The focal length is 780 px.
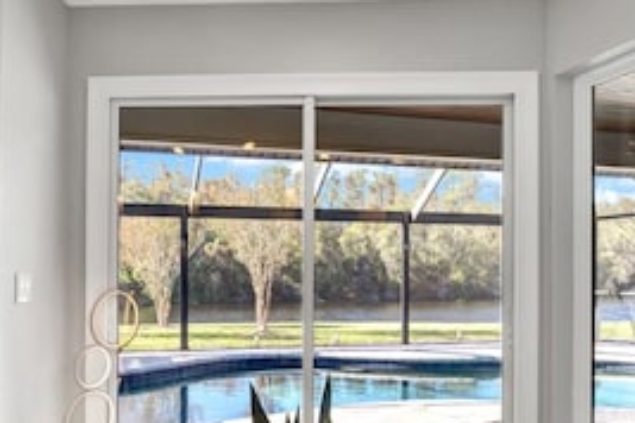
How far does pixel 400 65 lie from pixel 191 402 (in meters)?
1.85

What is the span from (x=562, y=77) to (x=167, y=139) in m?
1.79

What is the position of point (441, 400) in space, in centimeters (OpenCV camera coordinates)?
(57, 89, 359)

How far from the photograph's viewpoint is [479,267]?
3.58 metres

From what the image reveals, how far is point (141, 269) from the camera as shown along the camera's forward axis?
11.8 feet

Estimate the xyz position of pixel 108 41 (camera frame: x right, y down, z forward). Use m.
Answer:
(-0.95, -0.76, 3.61)

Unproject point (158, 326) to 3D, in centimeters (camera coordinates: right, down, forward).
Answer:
(-74, 54, 358)

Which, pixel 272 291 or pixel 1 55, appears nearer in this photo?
pixel 1 55

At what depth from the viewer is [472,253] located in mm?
3587

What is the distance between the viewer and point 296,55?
140 inches

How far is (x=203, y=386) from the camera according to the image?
12.0 feet

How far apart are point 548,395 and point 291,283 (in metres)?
1.25

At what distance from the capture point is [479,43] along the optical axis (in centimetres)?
353

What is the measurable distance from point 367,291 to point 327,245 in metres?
0.28

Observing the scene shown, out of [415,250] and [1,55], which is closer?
[1,55]

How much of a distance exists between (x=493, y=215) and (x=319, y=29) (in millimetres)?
1145

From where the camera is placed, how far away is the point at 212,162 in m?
3.64

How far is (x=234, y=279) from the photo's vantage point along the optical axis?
3.59 metres

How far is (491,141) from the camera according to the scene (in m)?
3.62

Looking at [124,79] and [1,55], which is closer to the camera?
[1,55]

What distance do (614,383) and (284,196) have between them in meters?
1.64
